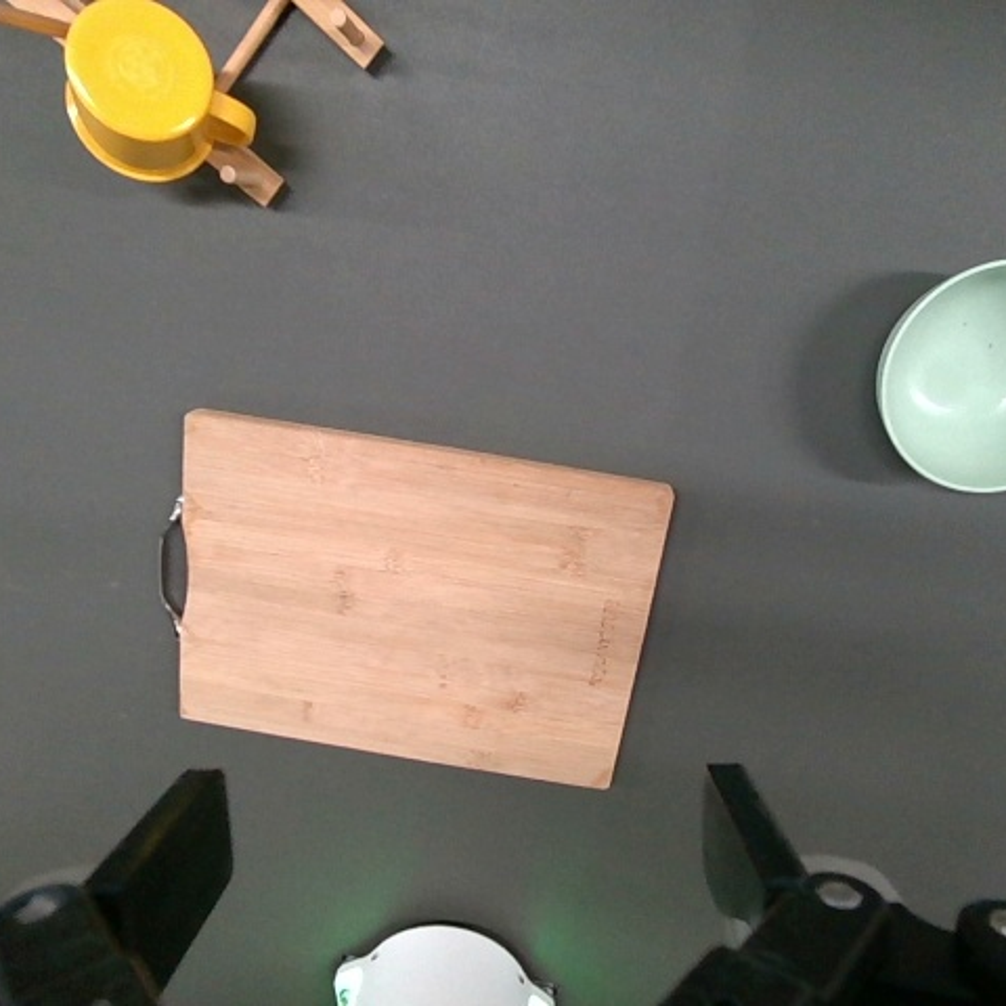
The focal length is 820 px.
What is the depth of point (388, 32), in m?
0.48
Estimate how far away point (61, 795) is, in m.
0.66
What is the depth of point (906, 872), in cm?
63.2
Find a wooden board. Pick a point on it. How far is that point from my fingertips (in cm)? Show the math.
Where the fingertips would meet: at (468, 818), depth ~ 16.4 cm
Wooden board: at (399, 598), depth ~ 57.2 cm
Ahead = object depth - fingertip depth = 57.2 - 16.4 = 40.8 cm
Right of the fingertips ~ -7.4 cm
Down from the fingertips ~ -0.1 cm
Total distance = sqrt(ahead**2 + right**2 + down**2) = sqrt(40.8**2 + (-7.4)**2 + (-0.1)**2) = 41.5 cm
